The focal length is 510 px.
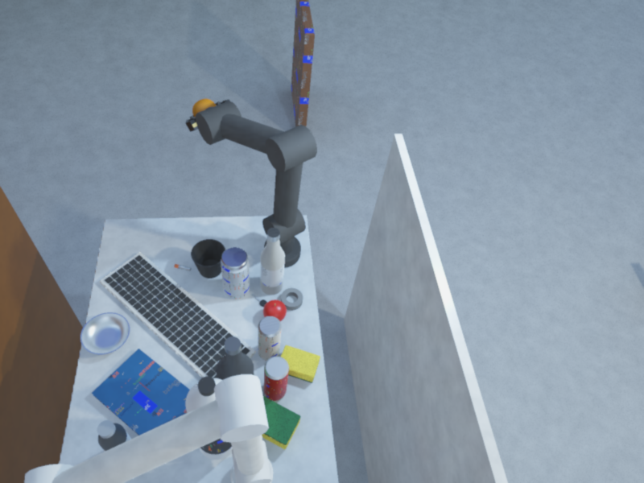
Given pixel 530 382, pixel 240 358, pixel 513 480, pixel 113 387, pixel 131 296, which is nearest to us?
pixel 240 358

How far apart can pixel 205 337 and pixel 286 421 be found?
0.289 metres

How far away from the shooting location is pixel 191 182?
2.512 m

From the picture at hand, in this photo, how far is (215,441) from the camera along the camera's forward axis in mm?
988

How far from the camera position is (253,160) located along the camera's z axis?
264.6cm

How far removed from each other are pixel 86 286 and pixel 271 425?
133.9 cm

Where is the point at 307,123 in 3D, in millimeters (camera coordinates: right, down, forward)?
(-80, -666, 2867)

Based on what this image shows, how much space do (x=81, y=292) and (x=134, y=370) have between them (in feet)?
3.504

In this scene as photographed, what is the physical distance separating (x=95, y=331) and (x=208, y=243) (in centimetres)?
34.8

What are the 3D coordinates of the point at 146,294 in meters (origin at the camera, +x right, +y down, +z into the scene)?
(-0.450, 0.135, 1.298)

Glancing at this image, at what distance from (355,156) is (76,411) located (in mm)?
1958

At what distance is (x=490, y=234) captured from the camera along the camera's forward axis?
2.495 m

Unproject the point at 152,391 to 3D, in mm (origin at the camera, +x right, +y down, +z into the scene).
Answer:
(-384, 340, 1151)

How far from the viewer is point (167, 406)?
1133 millimetres

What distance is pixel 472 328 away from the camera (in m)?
2.162

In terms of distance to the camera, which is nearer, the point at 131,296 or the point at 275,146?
the point at 275,146

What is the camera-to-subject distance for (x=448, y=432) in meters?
1.017

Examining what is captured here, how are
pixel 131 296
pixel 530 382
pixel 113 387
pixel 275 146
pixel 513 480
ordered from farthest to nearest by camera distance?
pixel 530 382, pixel 513 480, pixel 131 296, pixel 113 387, pixel 275 146

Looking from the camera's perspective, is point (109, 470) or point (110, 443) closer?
point (109, 470)

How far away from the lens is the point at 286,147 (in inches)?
42.01

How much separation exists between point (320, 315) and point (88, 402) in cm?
112.1

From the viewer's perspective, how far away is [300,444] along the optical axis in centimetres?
112.7
